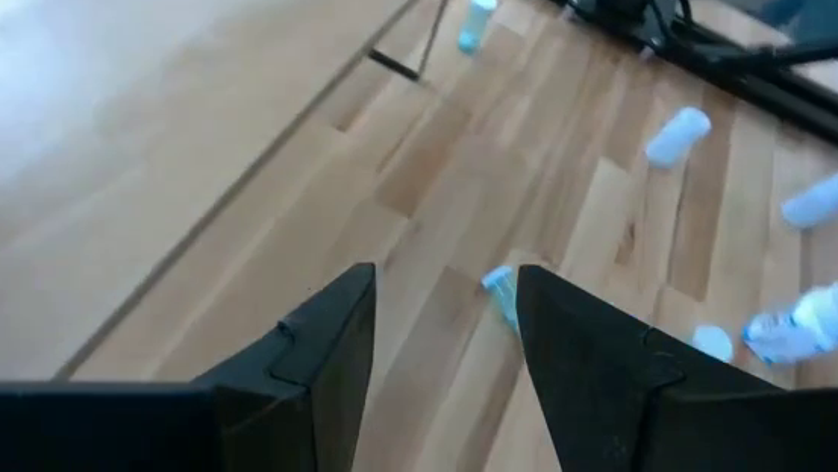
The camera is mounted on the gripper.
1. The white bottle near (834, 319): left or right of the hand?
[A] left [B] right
B
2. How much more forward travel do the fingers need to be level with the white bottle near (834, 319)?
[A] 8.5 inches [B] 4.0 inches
A
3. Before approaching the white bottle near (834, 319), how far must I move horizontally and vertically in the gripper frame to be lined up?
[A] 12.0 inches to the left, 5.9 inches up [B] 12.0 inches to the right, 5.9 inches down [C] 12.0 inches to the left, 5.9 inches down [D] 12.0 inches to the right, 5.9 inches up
B
